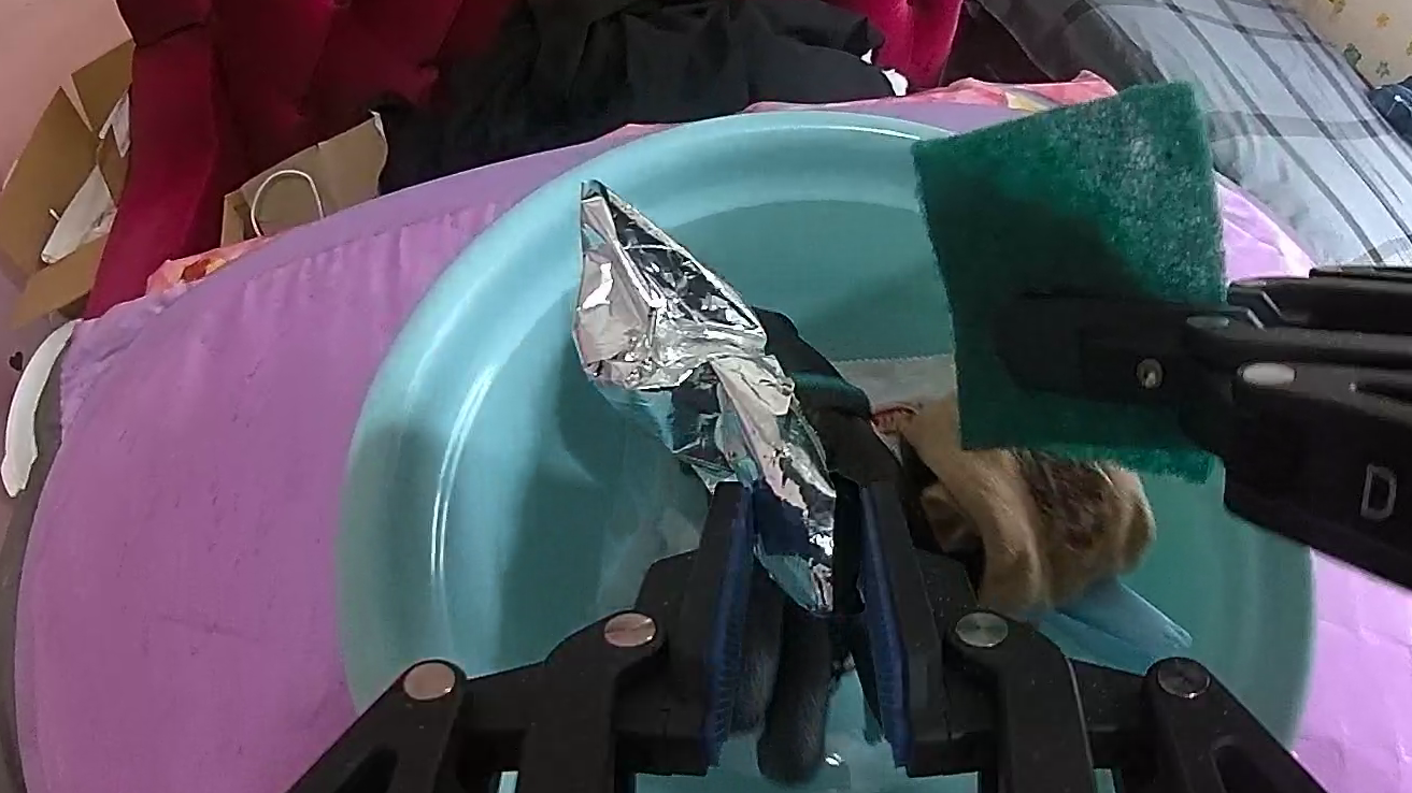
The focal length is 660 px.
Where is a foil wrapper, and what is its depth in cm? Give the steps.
Position in the image: (664, 334)
Edges: (662, 439), (766, 344)
Size in the image = √((766 − 662)² + (439 − 344)²) = 141 px
Actual size ≈ 2.8 cm
Distance = focal length × actual size ÷ size in the image = 660 × 2.8 ÷ 141 = 13.1 cm
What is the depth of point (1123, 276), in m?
0.113
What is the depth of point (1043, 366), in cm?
12.1
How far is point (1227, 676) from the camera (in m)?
0.146
